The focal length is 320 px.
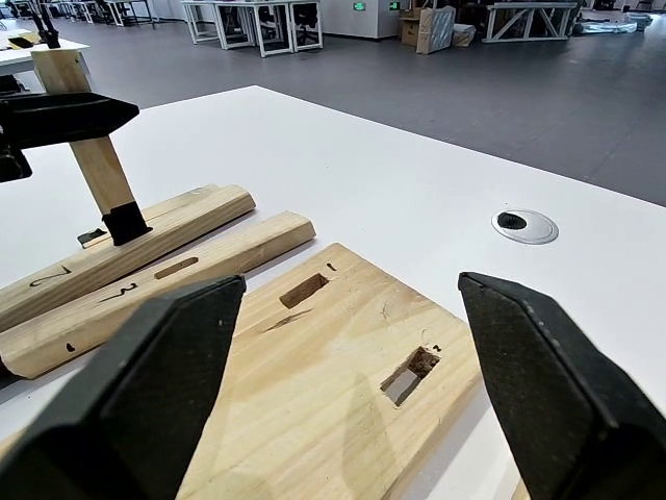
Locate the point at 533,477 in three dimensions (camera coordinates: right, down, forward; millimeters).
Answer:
(39, 44, 65)

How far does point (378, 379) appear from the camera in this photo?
0.521ft

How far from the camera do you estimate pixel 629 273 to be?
24.1 centimetres

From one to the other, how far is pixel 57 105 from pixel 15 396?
182mm

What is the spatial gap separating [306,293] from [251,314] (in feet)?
0.129

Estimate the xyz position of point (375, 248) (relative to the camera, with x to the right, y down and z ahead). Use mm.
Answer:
(29, -16, 282)

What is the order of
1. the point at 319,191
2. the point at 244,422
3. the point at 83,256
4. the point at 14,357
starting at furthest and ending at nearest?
the point at 319,191 → the point at 83,256 → the point at 14,357 → the point at 244,422

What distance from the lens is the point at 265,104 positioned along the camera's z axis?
24.89 inches

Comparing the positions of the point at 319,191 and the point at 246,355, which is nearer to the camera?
the point at 246,355

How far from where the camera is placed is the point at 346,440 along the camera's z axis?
0.455 ft

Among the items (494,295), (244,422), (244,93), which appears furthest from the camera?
(244,93)

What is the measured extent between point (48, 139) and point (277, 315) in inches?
7.16

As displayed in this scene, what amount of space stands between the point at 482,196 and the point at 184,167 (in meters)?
0.379

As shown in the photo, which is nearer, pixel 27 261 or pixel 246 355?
pixel 246 355

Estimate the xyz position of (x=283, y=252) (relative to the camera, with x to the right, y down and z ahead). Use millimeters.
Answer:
(-53, -12, 279)

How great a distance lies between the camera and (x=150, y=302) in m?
0.071

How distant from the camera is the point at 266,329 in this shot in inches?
7.33

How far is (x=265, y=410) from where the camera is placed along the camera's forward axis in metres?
0.150

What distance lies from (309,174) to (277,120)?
9.08 inches

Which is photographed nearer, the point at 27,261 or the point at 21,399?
the point at 21,399

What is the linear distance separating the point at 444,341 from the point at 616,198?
0.289 m

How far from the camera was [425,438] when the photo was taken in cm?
13.8

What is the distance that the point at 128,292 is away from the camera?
22.5cm
